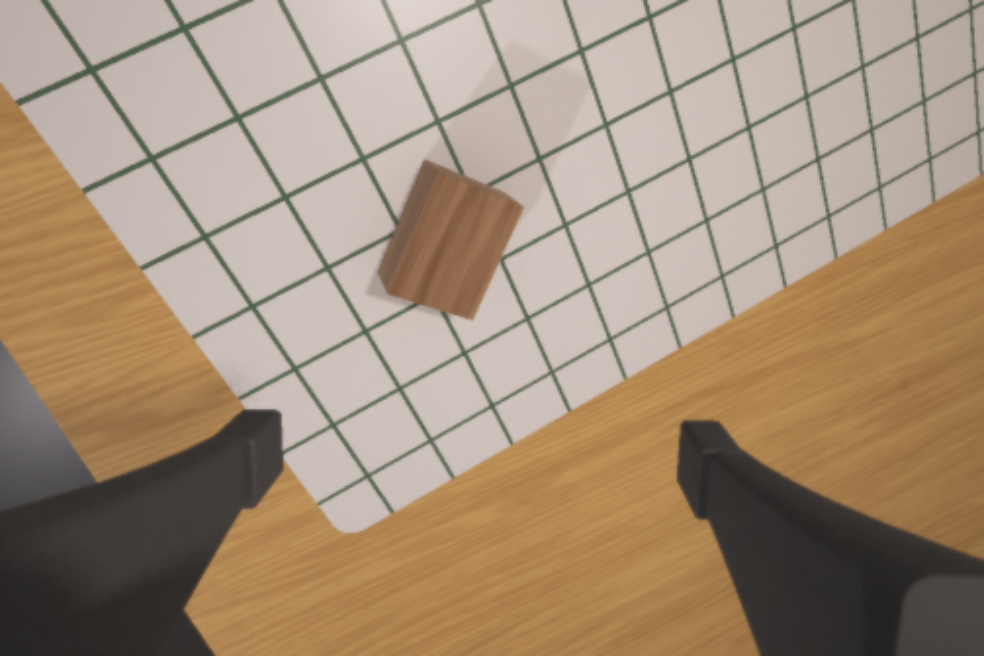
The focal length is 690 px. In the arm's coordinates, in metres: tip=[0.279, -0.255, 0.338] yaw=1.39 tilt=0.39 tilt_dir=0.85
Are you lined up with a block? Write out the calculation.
Block: pixel (448, 241)
Spot straight below the gripper: (333, 153)
Gap right in the image ≈ 0.061 m
Gap up in the image ≈ -0.048 m
Image right, in the arm's axes = (cos(yaw), sin(yaw)) = (cos(1.39), sin(1.39)) = (0.180, 0.984)
Image up, in the arm's axes = (-sin(yaw), cos(yaw)) = (-0.984, 0.180)
Move = gap right × image right + gap up × image up = 0.061 × (0.180, 0.984) + (-0.048) × (-0.984, 0.180) = (0.058, 0.051) m
Goal = tip + move = (0.279, -0.255) + (0.058, 0.051) = (0.337, -0.204) m
Length of the move = √(0.058² + 0.051²) = 0.077 m
Lined up (within 0.02 m)? 0.077 ≥ 0.02, so no
